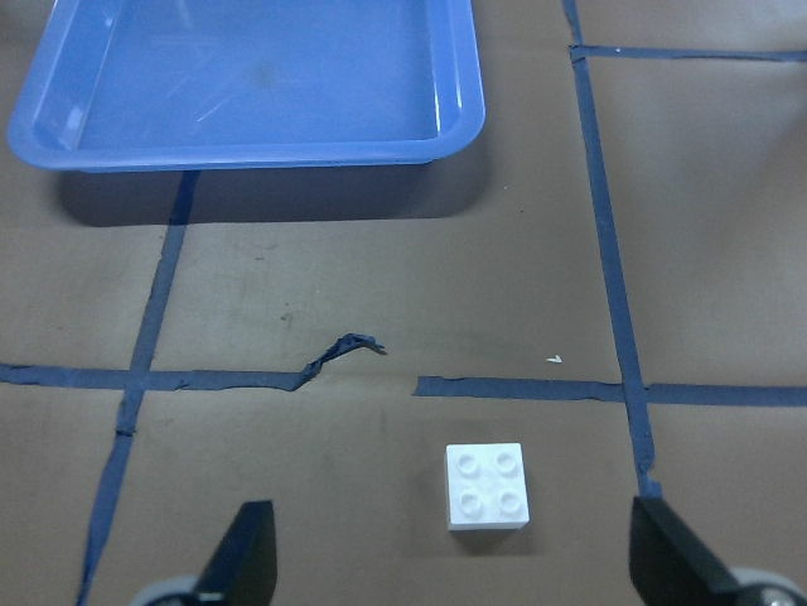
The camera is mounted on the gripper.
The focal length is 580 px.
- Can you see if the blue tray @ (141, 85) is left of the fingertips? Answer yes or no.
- yes
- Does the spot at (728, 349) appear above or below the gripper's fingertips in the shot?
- The spot at (728, 349) appears above the gripper's fingertips in the shot.
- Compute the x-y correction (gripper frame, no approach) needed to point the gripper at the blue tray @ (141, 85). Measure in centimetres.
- It's 18.5 centimetres left and 17.9 centimetres up in the gripper's frame.
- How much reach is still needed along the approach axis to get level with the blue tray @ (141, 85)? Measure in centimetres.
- 23.6 centimetres more.
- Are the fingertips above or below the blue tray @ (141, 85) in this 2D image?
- In the 2D image, the fingertips are below the blue tray @ (141, 85).
